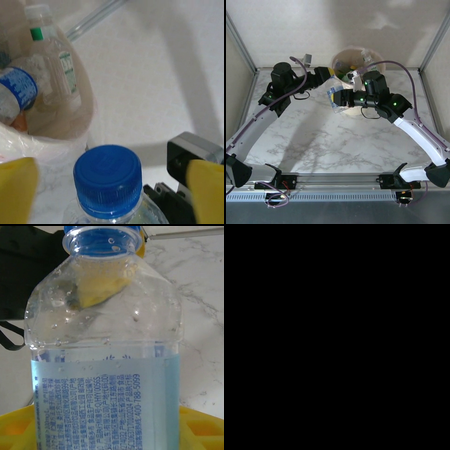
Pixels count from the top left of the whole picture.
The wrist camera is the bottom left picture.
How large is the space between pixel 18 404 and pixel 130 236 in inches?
32.13

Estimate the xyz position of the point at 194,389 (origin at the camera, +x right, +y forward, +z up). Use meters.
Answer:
(0.179, 0.397, -0.112)

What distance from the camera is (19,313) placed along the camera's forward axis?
0.387 feet

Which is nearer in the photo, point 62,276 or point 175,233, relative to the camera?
point 62,276

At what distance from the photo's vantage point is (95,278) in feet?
0.223

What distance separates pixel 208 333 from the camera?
0.432 meters

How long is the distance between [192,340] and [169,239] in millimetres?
424

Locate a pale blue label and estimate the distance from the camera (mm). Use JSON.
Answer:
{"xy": [105, 403], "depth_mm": 55}

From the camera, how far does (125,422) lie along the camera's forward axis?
5.5cm

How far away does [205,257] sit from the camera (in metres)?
0.533

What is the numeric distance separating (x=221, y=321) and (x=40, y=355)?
0.461 metres

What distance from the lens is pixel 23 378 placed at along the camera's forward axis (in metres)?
0.696

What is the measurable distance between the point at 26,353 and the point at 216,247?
70.5 cm

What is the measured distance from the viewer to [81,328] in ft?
0.200

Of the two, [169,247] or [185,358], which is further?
[169,247]

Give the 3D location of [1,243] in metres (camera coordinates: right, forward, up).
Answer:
(-0.067, 0.111, 0.058)

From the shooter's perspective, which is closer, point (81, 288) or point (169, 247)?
point (81, 288)

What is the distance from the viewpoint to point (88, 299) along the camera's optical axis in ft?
0.213
